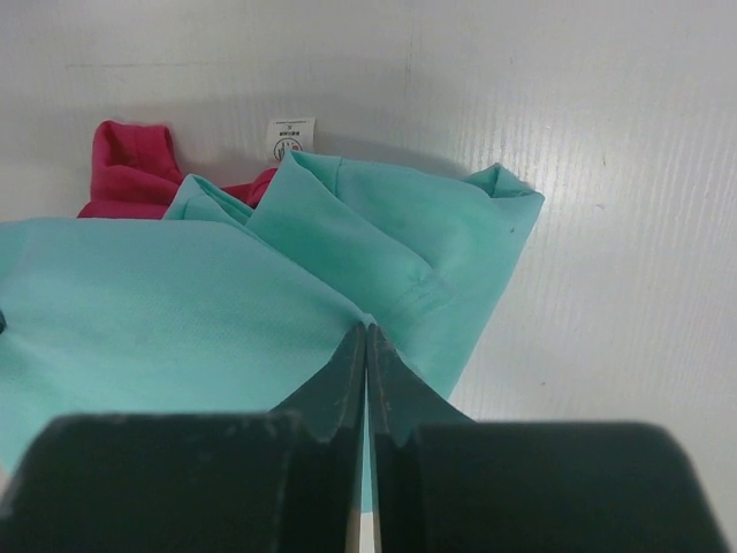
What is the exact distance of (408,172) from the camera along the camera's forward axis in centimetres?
20.2

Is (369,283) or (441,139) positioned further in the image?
(441,139)

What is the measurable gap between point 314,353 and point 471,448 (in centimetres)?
12.9

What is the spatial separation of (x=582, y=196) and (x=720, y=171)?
6.7 cm

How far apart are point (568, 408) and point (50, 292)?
0.284m

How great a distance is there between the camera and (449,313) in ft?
0.725

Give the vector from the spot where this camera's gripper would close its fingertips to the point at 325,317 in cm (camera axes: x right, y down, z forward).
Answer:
(-1.4, -0.6, 0.7)

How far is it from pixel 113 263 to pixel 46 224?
40mm

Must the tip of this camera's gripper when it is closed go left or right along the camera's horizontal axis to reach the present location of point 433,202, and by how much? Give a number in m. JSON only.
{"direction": "right", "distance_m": 0.030}

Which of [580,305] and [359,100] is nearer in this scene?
[359,100]

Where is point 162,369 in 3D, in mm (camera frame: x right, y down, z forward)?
(-80, 34, 174)

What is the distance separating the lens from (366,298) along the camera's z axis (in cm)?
19.1

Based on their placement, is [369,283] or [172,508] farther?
[369,283]

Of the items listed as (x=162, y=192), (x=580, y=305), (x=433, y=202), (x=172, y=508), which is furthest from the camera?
(x=580, y=305)

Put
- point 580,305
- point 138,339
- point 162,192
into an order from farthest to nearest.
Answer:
point 580,305 → point 162,192 → point 138,339

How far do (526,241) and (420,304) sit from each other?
0.085 m

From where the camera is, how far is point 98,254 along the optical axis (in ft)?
0.567

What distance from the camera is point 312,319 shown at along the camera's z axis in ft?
0.515

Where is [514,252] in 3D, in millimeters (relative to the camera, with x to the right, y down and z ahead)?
(73, -15, 227)

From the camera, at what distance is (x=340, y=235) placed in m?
0.188

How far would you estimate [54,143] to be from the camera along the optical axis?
258mm

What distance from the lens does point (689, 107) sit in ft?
0.708

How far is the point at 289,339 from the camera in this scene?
0.522ft

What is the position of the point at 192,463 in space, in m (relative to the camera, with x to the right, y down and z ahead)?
(-0.012, 0.013, 0.031)

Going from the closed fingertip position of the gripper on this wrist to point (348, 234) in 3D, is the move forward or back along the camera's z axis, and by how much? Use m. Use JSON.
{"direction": "forward", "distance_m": 0.039}

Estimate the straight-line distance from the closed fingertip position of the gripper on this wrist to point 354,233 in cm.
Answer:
5.5
